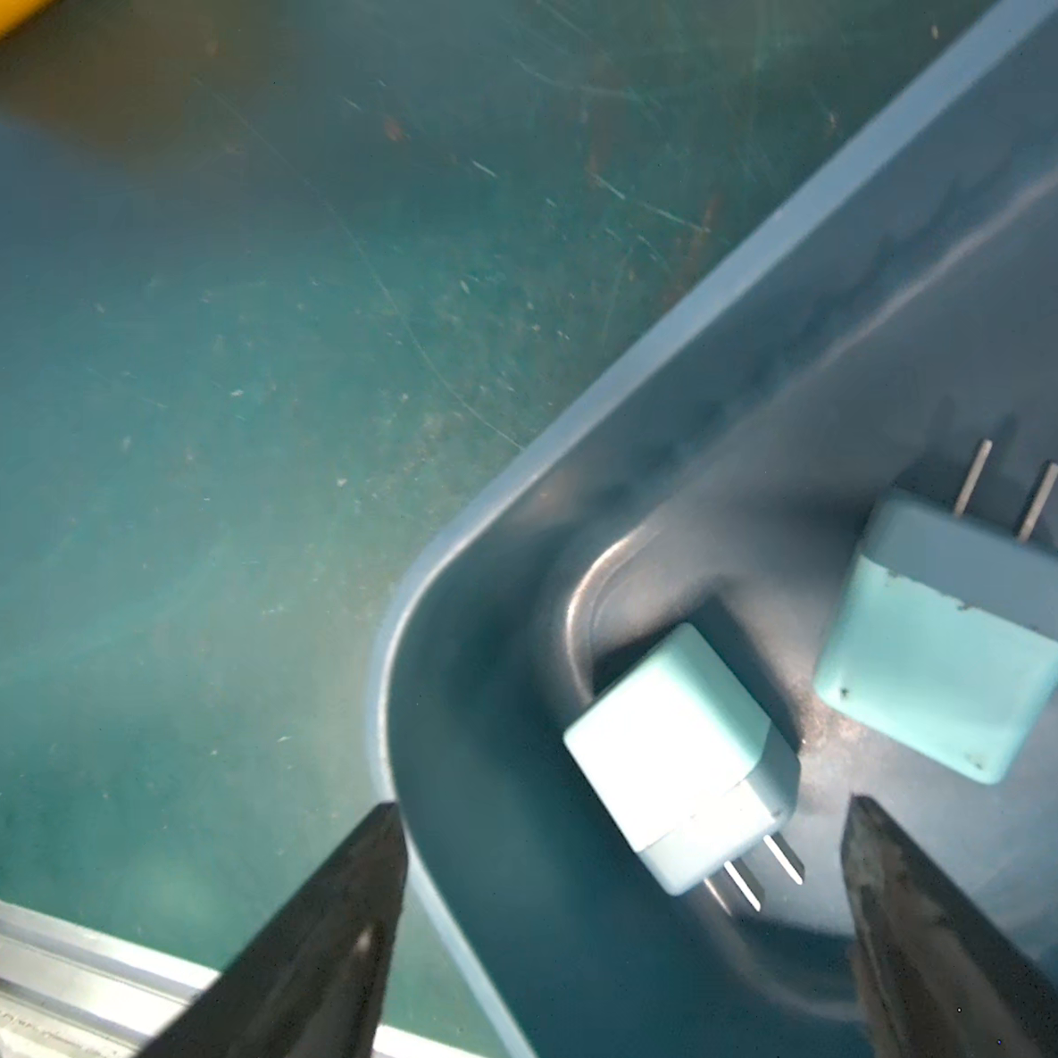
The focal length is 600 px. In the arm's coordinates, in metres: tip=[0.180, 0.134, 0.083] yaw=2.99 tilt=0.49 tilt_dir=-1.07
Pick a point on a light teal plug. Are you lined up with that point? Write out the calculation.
Light teal plug: at (692, 768)
Where the gripper would land: (699, 722)
Offset right in the picture ≈ -0.001 m
Offset up in the picture ≈ -0.011 m
Picture right, in the arm's axes = (cos(yaw), sin(yaw)) = (cos(2.99), sin(2.99)) = (-0.989, 0.151)
Picture up, in the arm's axes = (-sin(yaw), cos(yaw)) = (-0.151, -0.989)
Move = offset right × picture right + offset up × picture up = -0.001 × (-0.989, 0.151) + (-0.011) × (-0.151, -0.989) = (0.003, 0.011) m
Target = tip + move = (0.180, 0.134) + (0.003, 0.011) = (0.183, 0.145) m
Length of the move = √(0.003² + 0.011²) = 0.011 m
Lined up (within 0.02 m)? 0.011 < 0.02, so yes
